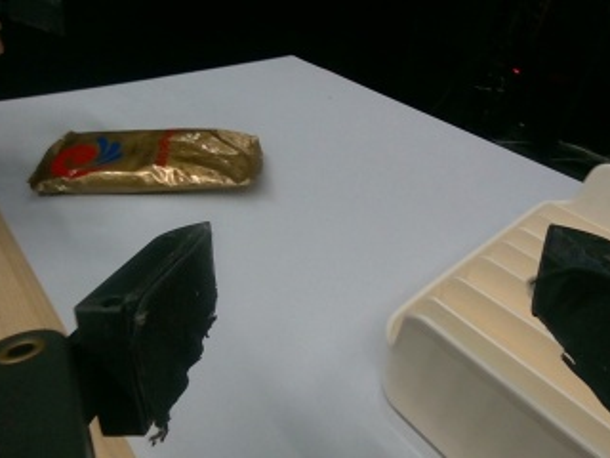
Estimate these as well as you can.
1. Pixel (517, 165) is it farther from camera than the tray near (502, 323)? Write 1 for yes and 0 for no.
1
2. Would you say pixel (178, 88) sits under 110 cm away from the camera? Write 1 for yes and 0 for no.
1
3. I want to know how far pixel (233, 258) is from the camera. (Unit: centimeters) Tell me briefly.
It's about 32.4 cm away.
4. Calculate the distance from pixel (214, 384) to the tray near (502, 323). (Unit: centimeters) Tell me briefly.
Looks like 16.3 cm.
